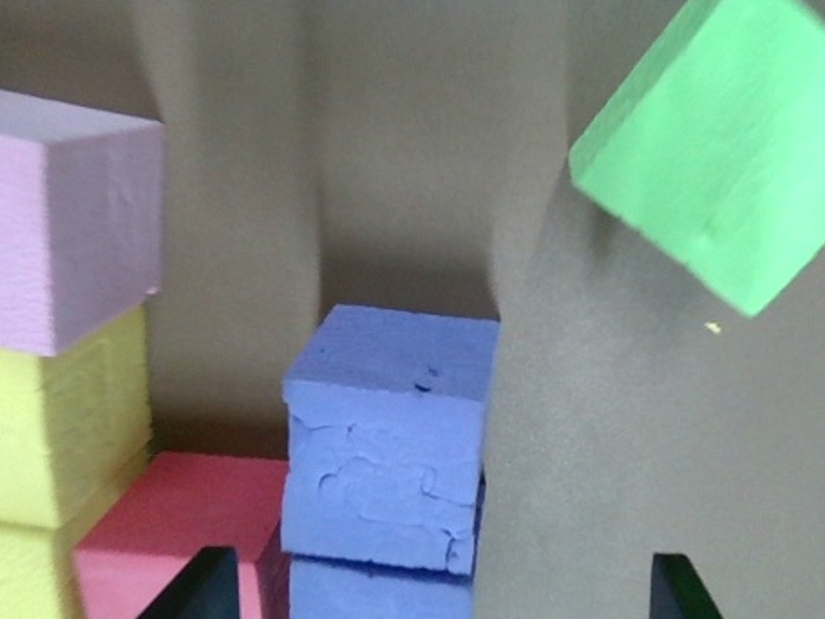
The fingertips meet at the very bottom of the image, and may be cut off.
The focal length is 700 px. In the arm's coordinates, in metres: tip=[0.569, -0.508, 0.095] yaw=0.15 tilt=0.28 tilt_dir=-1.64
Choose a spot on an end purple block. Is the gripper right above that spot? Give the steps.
End purple block: at (395, 435)
Spot straight below the gripper: (457, 522)
Gap right in the picture ≈ -0.015 m
Gap up in the picture ≈ 0.026 m
Picture right, in the arm's axes = (cos(yaw), sin(yaw)) = (cos(0.15), sin(0.15)) = (0.989, 0.149)
Picture up, in the arm's axes = (-sin(yaw), cos(yaw)) = (-0.149, 0.989)
Move = gap right × picture right + gap up × picture up = -0.015 × (0.989, 0.149) + 0.026 × (-0.149, 0.989) = (-0.019, 0.023) m
Target = tip + move = (0.569, -0.508) + (-0.019, 0.023) = (0.550, -0.485) m
Length of the move = √((-0.019)² + 0.023²) = 0.030 m
Lined up (within 0.02 m)? 0.030 ≥ 0.02, so no
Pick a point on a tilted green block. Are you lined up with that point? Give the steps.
Tilted green block: at (748, 136)
Spot straight below the gripper: (457, 522)
Gap right in the picture ≈ 0.070 m
Gap up in the picture ≈ 0.098 m
Picture right, in the arm's axes = (cos(yaw), sin(yaw)) = (cos(0.15), sin(0.15)) = (0.989, 0.149)
Picture up, in the arm's axes = (-sin(yaw), cos(yaw)) = (-0.149, 0.989)
Move = gap right × picture right + gap up × picture up = 0.070 × (0.989, 0.149) + 0.098 × (-0.149, 0.989) = (0.055, 0.107) m
Target = tip + move = (0.569, -0.508) + (0.055, 0.107) = (0.624, -0.401) m
Length of the move = √(0.055² + 0.107²) = 0.120 m
Lined up (within 0.02 m)? 0.120 ≥ 0.02, so no
